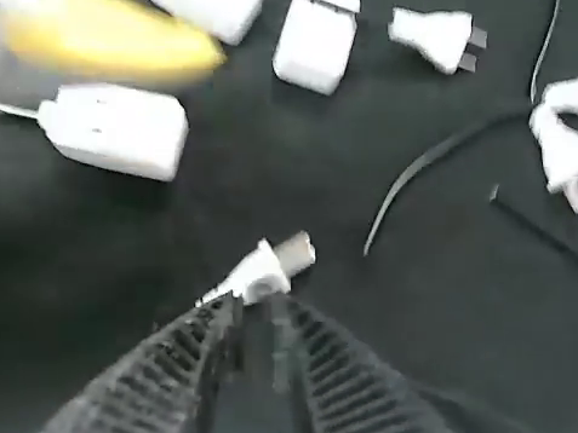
What's the depth of the surface at (158, 411) in this frame?
(1) 3 in
(2) 10 in
(3) 16 in
(4) 6 in
1
What's the depth of the surface at (534, 132) in this frame?
(1) 20 in
(2) 10 in
2
What's the depth of the surface at (138, 358) in this frame?
(1) 4 in
(2) 2 in
1
